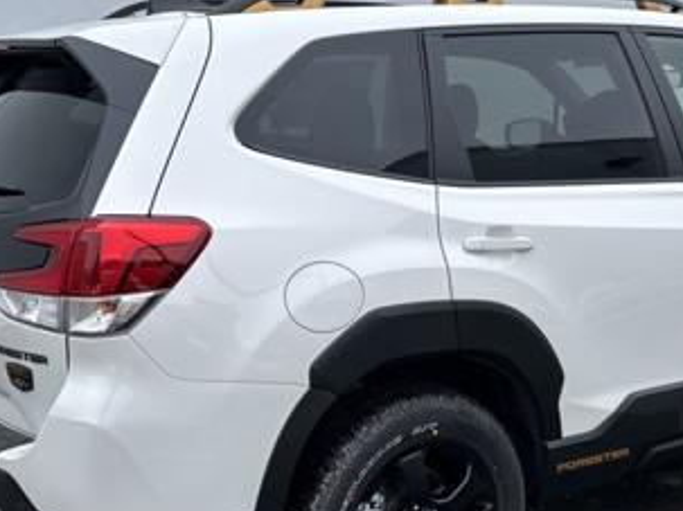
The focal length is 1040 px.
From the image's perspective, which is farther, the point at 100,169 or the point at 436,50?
the point at 436,50

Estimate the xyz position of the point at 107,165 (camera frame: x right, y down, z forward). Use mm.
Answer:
(-531, -207, 2413)

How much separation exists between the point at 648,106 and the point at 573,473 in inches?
45.5

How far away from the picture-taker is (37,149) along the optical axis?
271cm

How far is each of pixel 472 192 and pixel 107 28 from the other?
40.8 inches

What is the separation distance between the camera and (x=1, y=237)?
2.52 meters

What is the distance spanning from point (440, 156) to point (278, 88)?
1.59 feet

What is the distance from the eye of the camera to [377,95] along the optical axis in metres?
2.76

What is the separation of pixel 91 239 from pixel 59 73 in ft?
2.26

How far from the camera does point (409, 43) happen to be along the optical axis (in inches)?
112

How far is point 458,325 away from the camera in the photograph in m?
2.69

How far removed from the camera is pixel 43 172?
2624 millimetres

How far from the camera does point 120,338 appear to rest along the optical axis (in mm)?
2325

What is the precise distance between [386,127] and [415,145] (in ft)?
0.30

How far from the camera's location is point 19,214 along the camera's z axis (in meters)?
2.51

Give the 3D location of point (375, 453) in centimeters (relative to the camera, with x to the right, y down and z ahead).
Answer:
(9, 50, 265)

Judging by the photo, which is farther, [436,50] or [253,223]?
[436,50]

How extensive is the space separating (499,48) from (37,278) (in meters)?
1.47

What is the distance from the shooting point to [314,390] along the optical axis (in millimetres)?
2512

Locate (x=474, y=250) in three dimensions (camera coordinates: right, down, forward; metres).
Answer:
(0.35, -0.01, 2.72)
